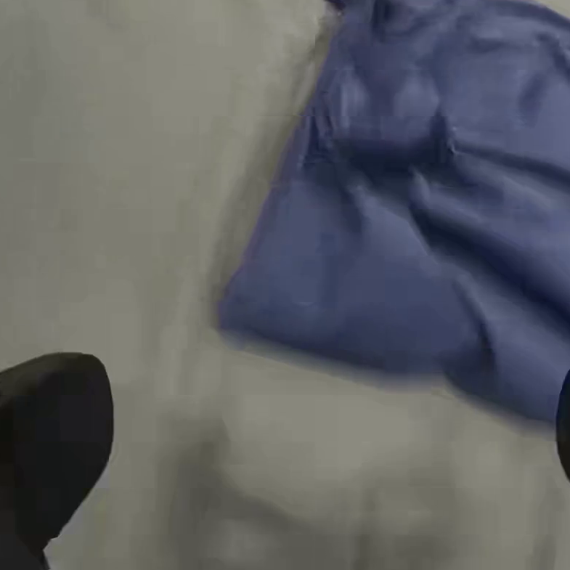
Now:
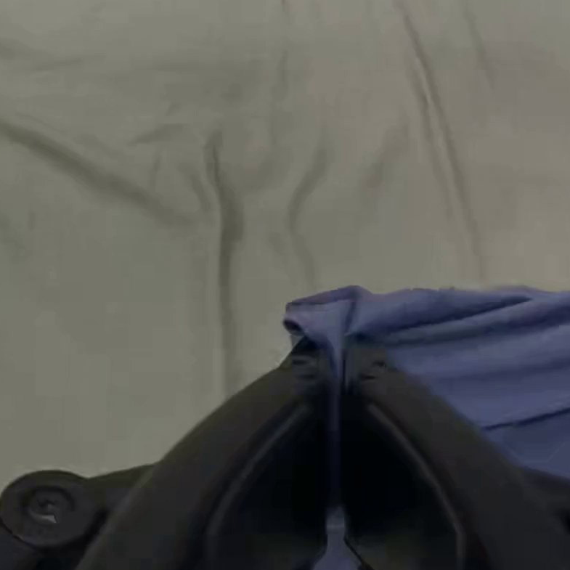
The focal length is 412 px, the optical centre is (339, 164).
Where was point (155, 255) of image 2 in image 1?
[262, 41]
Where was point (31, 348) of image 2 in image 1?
[80, 84]
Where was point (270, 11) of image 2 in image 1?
out of view
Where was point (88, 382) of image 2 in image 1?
[131, 131]
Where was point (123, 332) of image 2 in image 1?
[197, 94]
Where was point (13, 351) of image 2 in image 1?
[57, 83]
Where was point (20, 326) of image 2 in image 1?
[79, 63]
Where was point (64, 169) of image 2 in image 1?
out of view
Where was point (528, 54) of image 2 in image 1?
out of view
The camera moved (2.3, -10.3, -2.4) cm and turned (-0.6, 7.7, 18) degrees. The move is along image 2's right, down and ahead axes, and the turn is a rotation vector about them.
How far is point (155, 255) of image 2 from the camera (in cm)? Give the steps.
Same point in image 1: (262, 41)
Lens distortion: too large to triangulate
Depth ≈ 22.8 cm
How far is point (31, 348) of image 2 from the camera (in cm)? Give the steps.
Same point in image 1: (80, 84)
Lens distortion: too large to triangulate
Depth ≈ 17.9 cm
